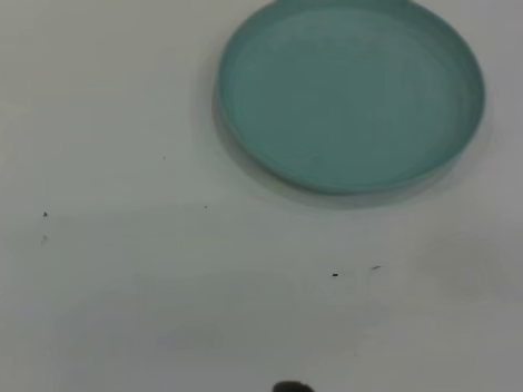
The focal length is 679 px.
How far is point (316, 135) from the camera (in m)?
0.51
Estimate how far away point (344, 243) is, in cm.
47.6
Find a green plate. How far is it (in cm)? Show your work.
Location: (352, 94)
Opposite edges: (217, 98), (484, 98)
Apparent size = 484 - 217 = 267 px
Physical size ≈ 19.7 cm
Distance = focal length × physical size / apparent size = 679 × 19.7 / 267 = 50.1 cm
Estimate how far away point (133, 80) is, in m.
0.55
